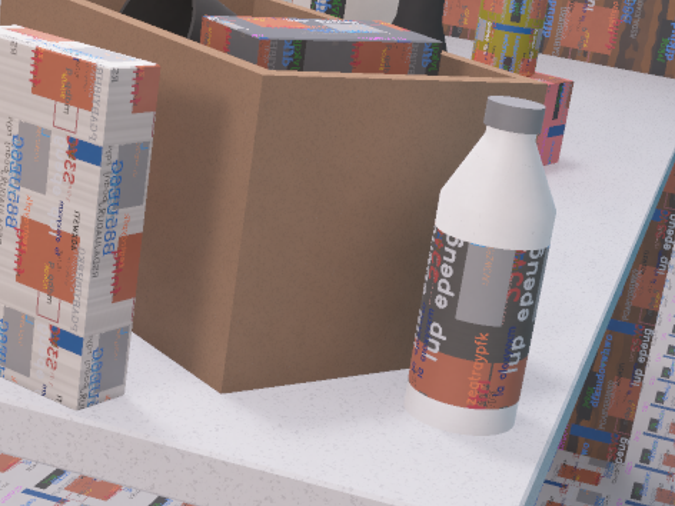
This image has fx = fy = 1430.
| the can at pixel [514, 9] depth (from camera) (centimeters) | 140.9 |
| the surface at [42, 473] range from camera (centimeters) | 214.4 |
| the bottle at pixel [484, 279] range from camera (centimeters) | 72.6 |
